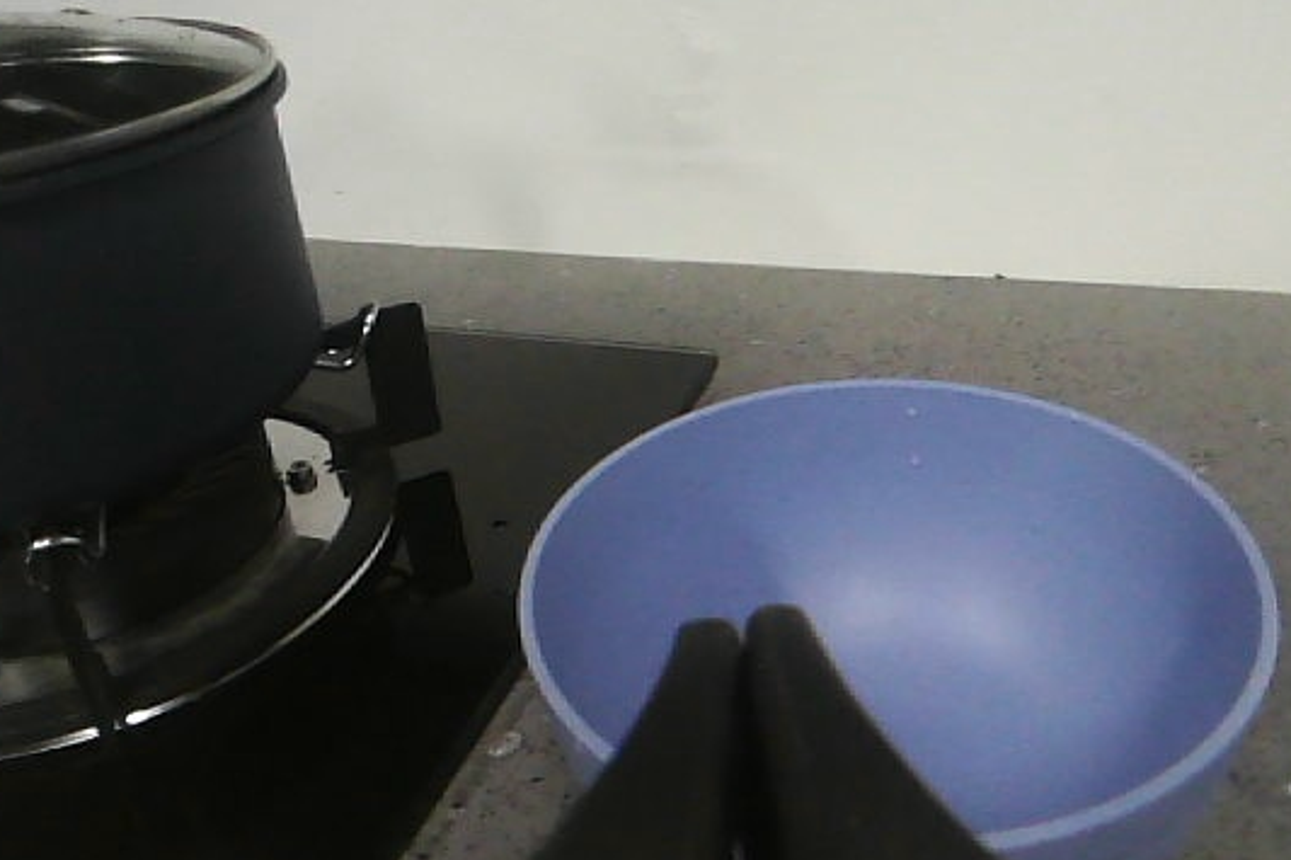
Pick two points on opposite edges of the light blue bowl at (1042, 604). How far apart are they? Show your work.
Physical size ≈ 14.6 cm
Edge pixels: (551, 513), (1254, 716)
Apparent size = √((1254 - 551)² + (716 - 513)²) = 732 px
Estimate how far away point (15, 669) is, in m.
0.313
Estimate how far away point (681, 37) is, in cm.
52.6
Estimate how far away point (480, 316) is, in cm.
53.2
